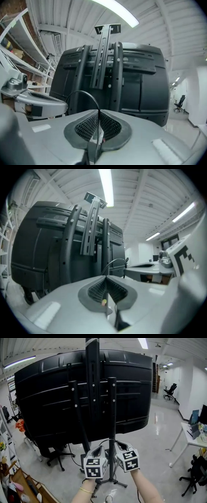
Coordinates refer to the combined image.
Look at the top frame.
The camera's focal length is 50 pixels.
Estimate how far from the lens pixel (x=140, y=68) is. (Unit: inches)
Somewhere near 10.7 in.
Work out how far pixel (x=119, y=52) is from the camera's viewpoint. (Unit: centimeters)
Pixel (x=119, y=52) sits about 25.8 cm away.
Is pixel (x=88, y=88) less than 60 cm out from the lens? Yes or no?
yes
